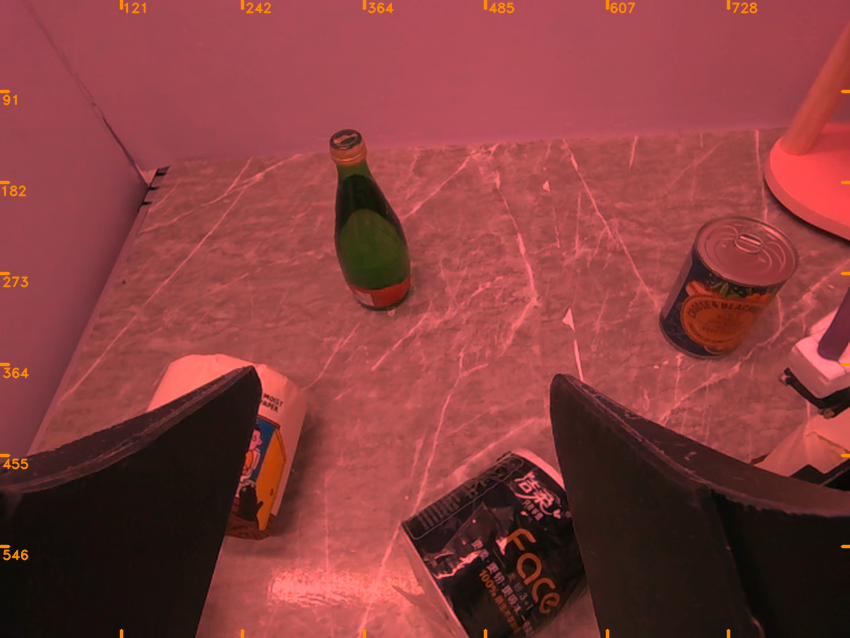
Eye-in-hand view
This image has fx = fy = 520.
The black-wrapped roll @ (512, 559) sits 20 cm from the gripper's fingertips.
